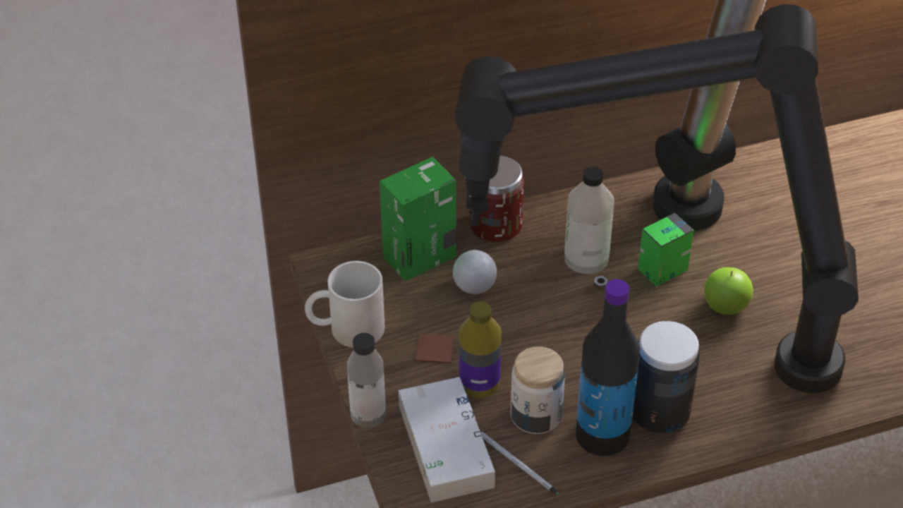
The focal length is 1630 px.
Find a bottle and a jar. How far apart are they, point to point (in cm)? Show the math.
Bottle: at (366, 382), depth ≈ 222.9 cm
Jar: at (537, 390), depth ≈ 222.0 cm
Offset across the image ≈ 23.4 cm
Depth offset = 222.9 − 222.0 = 0.9 cm
Distance = √(offset across the image² + depth offset²) = √(23.4² + 0.9²) = 23.4 cm
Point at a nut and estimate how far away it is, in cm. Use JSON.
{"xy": [602, 280], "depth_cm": 249.2}
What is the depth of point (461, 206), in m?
2.784
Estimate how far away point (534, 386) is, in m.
2.214
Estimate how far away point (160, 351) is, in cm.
345.1
